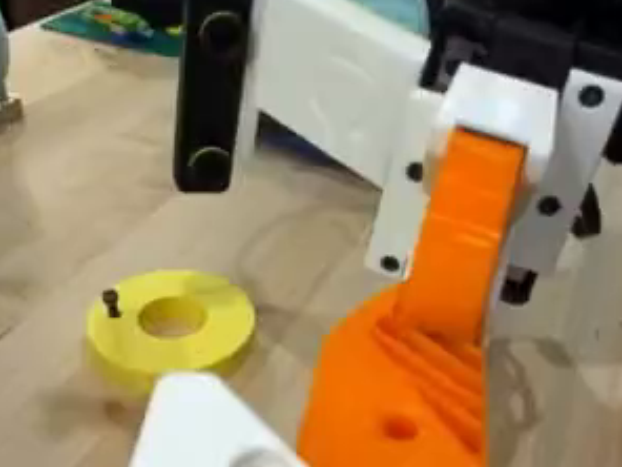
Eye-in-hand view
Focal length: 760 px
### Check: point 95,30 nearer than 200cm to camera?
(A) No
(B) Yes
(B) Yes

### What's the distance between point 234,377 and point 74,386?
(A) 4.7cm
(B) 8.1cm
(B) 8.1cm

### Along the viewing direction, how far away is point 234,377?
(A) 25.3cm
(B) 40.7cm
(B) 40.7cm

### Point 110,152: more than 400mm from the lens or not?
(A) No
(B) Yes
(B) Yes

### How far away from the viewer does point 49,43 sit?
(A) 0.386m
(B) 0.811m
(B) 0.811m

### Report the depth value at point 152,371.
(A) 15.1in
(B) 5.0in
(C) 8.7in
(A) 15.1in

